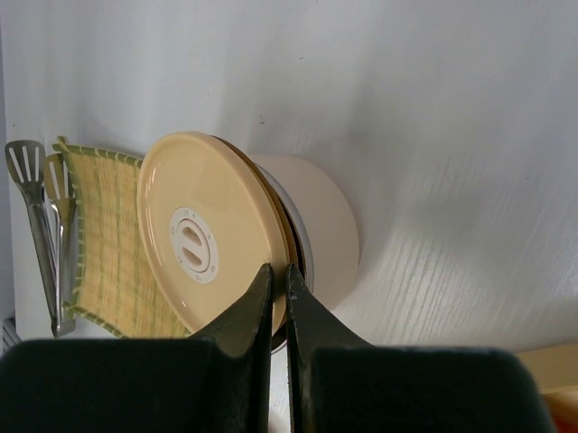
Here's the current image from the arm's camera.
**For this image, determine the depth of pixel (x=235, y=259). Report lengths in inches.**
6.4 in.

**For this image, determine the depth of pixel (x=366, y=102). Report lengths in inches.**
7.8 in.

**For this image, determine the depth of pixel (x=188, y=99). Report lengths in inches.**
11.2 in.

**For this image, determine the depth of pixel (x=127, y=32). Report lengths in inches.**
12.6 in.

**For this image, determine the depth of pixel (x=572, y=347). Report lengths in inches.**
5.9 in.

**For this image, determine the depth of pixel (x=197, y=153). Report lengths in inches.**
6.2 in.

